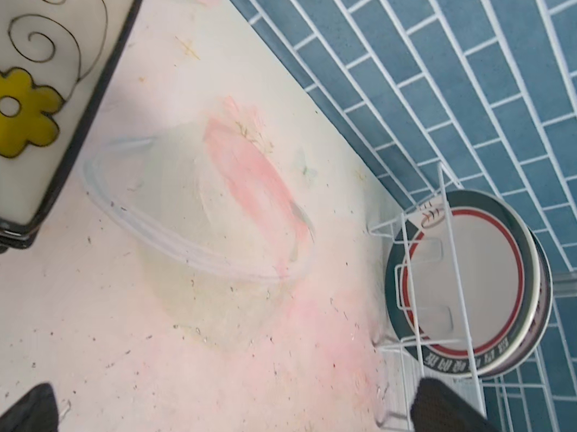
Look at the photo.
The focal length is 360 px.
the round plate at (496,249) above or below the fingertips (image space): above
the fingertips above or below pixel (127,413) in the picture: above
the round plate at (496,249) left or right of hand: right
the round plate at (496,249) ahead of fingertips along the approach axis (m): 0.248
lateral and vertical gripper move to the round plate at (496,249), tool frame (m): right 0.273, down 0.147
